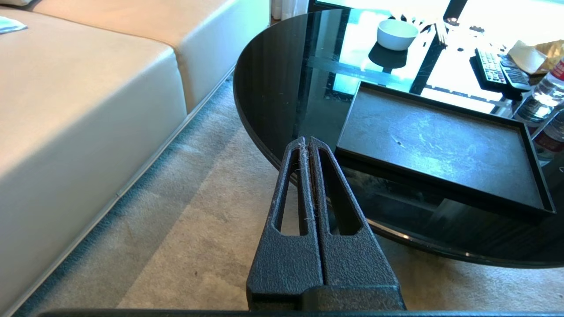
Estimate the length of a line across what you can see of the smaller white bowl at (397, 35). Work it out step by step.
Physical size ≈ 10.1 cm
Endpoints: (377, 31), (414, 39)
Size in pixels = √((414 - 377)² + (39 - 31)²) = 38 px
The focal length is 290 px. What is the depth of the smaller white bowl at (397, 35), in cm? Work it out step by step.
Depth = focal length · physical size / size in pixels = 290 · 10.1 / 38 = 77.1 cm
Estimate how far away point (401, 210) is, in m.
0.444
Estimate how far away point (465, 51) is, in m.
0.841
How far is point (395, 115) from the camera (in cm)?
59.6
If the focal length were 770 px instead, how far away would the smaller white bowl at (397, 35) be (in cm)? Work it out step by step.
Depth = focal length · physical size / size in pixels = 770 · 10.1 / 38 = 204.7 cm
